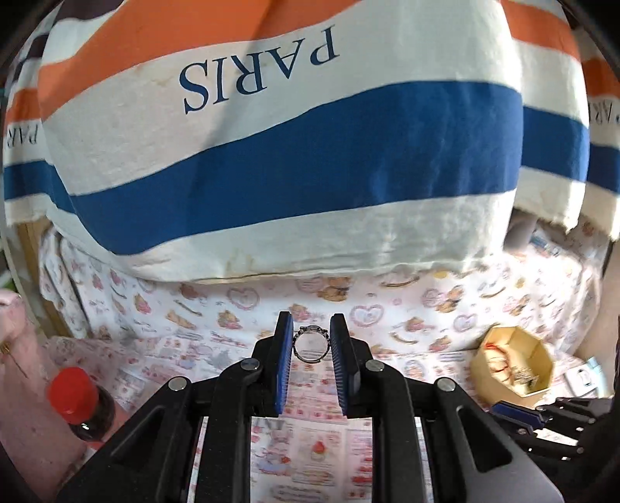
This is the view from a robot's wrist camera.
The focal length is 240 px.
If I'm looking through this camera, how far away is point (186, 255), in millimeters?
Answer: 183
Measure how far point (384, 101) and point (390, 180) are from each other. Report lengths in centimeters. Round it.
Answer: 4
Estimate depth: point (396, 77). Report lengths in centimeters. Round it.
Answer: 9
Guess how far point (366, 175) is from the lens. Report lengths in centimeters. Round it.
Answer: 11
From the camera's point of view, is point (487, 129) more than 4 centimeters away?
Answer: yes
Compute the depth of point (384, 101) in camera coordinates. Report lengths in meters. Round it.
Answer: 0.10
